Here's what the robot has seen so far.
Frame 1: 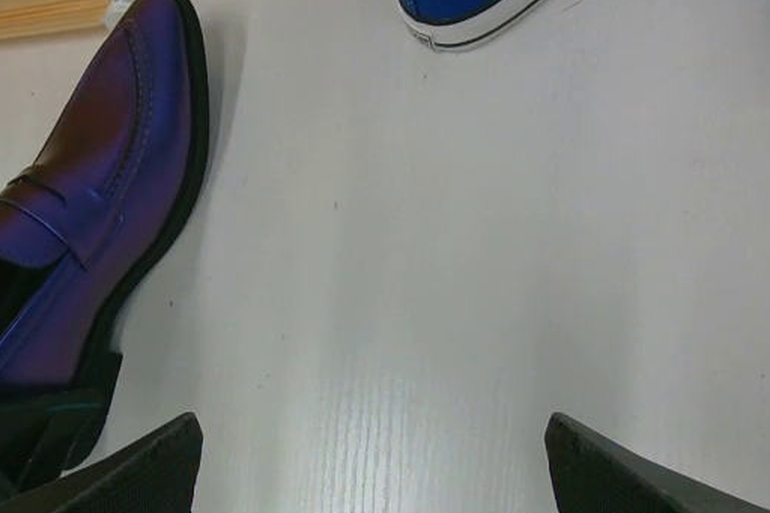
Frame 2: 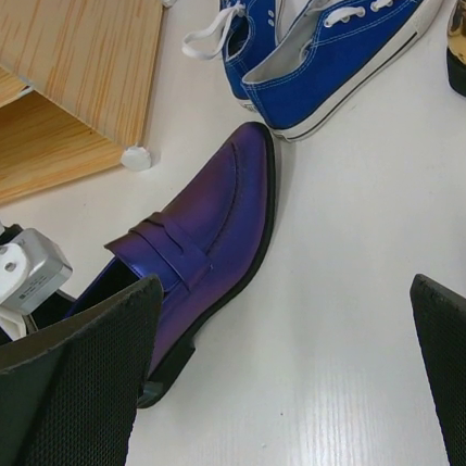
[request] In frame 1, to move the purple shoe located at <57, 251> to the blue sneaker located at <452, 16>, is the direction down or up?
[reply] up
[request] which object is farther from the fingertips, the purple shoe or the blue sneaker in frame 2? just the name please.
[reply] the blue sneaker
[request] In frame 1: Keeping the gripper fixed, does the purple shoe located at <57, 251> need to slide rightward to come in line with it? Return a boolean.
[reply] true
